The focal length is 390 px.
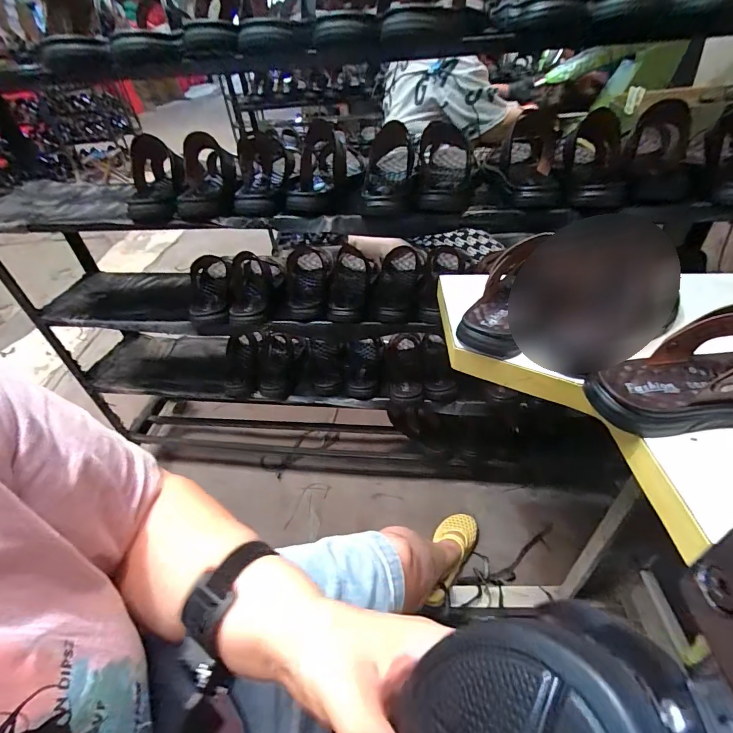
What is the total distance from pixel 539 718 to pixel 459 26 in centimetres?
64.2

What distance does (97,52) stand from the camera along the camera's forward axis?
1.837ft

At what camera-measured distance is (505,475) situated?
3.521ft

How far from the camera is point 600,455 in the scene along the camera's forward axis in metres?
0.94

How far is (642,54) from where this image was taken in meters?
1.09

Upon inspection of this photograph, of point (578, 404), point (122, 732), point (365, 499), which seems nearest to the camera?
point (122, 732)

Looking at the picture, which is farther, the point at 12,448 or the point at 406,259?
the point at 406,259

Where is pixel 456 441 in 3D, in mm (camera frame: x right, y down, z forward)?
(247, 206, 1074)

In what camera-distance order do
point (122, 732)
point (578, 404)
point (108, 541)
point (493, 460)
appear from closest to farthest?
point (122, 732) → point (108, 541) → point (578, 404) → point (493, 460)

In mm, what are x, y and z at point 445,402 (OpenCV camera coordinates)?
(187, 84, 928)

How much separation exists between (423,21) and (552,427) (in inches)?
32.94

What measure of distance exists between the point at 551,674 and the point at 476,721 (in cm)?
3.5

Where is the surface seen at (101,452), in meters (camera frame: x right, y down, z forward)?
(-0.186, 0.060, 0.283)

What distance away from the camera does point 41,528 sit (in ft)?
0.70

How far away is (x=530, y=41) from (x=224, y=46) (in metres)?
0.42

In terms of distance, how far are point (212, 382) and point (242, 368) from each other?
85 millimetres

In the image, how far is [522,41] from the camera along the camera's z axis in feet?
1.61

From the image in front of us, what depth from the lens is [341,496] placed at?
1197 millimetres

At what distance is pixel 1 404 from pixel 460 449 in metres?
1.00

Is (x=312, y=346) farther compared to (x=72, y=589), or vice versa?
(x=312, y=346)

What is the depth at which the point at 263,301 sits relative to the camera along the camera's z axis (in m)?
0.91

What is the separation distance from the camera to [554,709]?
0.12 m

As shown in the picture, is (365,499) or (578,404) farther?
(365,499)
